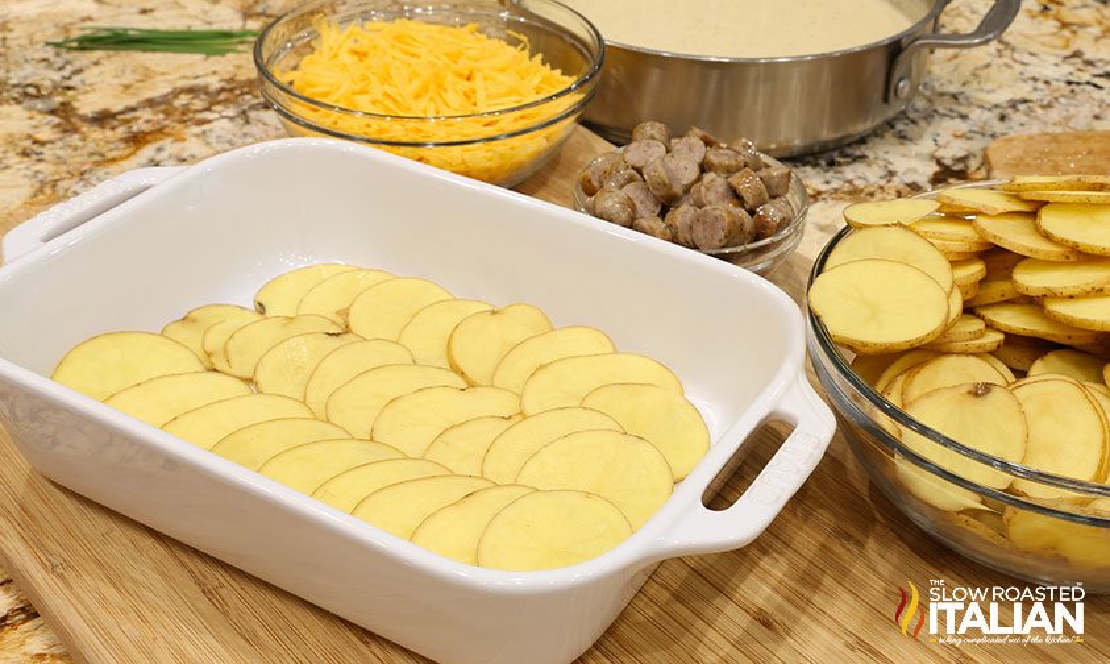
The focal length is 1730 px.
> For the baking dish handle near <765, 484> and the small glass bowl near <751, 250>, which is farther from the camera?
the small glass bowl
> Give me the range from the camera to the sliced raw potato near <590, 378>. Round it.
88 cm
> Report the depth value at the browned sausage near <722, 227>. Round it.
93 cm
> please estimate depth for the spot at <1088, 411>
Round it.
78 cm
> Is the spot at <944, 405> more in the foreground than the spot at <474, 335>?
yes
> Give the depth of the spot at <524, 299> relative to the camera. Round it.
95 cm
